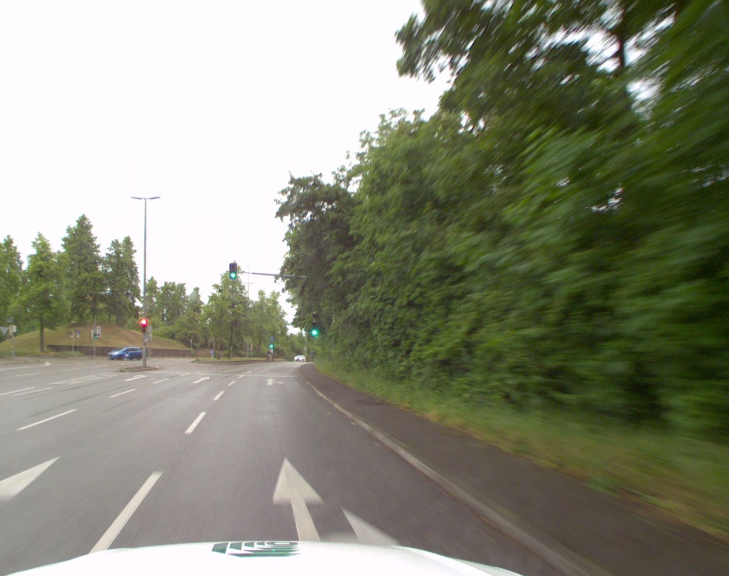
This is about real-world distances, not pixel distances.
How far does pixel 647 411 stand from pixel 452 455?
2668 millimetres

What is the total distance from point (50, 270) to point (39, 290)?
8.51 ft

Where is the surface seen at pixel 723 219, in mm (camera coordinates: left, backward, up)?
(-3370, -6159, 606)

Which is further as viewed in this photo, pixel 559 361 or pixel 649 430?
pixel 559 361

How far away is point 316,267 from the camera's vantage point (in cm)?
2219

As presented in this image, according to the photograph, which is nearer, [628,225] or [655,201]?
[628,225]

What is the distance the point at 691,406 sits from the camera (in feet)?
19.7

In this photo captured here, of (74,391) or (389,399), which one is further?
(74,391)

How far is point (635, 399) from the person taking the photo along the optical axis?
7387 millimetres

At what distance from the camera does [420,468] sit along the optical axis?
21.6 ft

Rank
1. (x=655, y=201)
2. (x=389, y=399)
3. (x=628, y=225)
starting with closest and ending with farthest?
1. (x=628, y=225)
2. (x=655, y=201)
3. (x=389, y=399)

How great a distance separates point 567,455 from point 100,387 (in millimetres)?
15314

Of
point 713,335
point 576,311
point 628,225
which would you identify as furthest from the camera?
point 628,225

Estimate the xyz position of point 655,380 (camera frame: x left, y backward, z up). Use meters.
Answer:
(-3.33, -7.10, -1.14)

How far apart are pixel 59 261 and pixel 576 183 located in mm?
58666

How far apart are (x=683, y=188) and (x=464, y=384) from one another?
440 cm

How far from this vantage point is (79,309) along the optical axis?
6670 cm

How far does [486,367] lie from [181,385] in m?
13.2

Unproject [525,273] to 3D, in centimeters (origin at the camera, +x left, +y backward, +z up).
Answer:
(-222, -850, 17)

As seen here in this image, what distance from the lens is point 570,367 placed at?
769cm

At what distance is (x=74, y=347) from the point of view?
5811cm

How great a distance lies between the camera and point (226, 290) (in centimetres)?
5480

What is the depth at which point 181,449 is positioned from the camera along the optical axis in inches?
285
